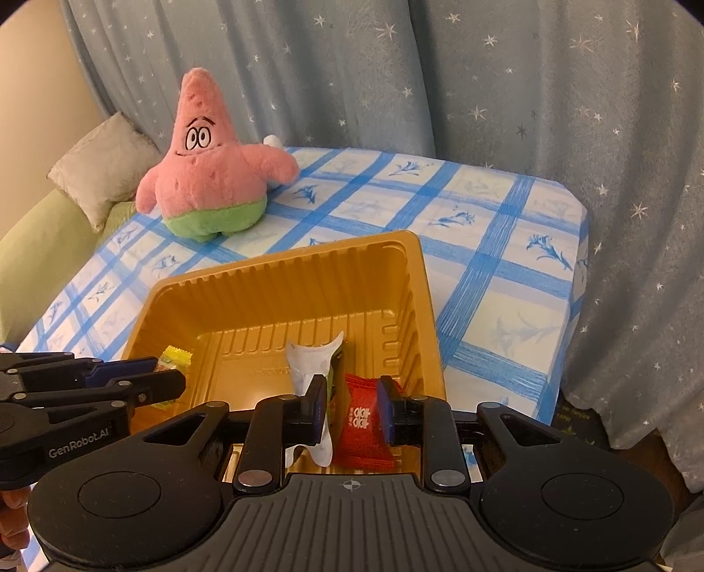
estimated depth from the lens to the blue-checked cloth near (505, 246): 33 centimeters.
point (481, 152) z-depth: 51 centimeters.
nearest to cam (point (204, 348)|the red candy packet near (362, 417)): The red candy packet near (362, 417).
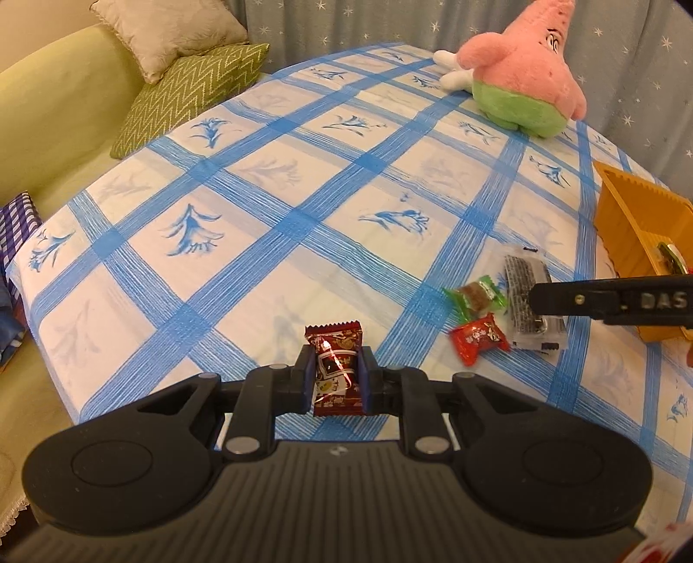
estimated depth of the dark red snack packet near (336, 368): 15 centimeters.
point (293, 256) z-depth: 23 centimeters.
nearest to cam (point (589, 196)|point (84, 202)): Point (84, 202).
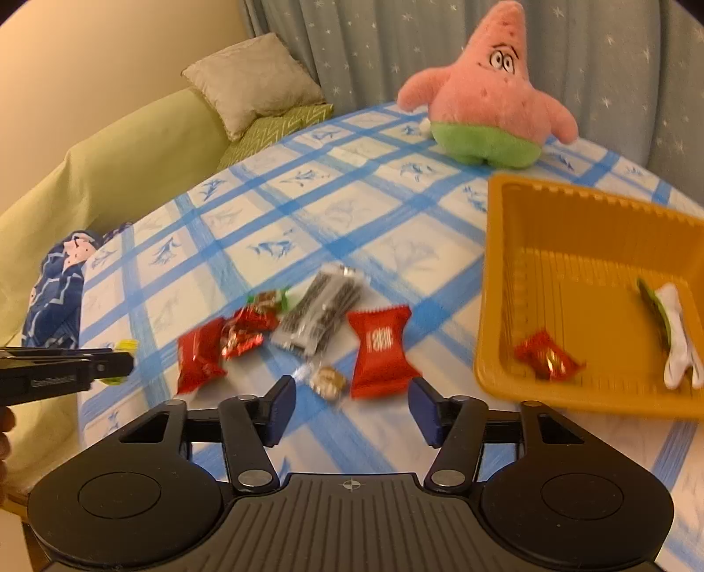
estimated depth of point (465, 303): 26 centimeters.
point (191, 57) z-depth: 104 centimeters.
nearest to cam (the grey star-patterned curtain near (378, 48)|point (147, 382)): Point (147, 382).
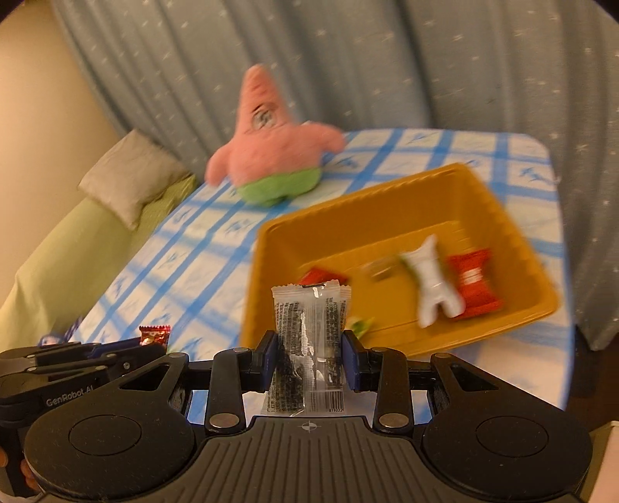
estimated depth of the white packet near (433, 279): 26 centimeters.
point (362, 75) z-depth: 53 centimeters.
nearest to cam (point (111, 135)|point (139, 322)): Point (139, 322).
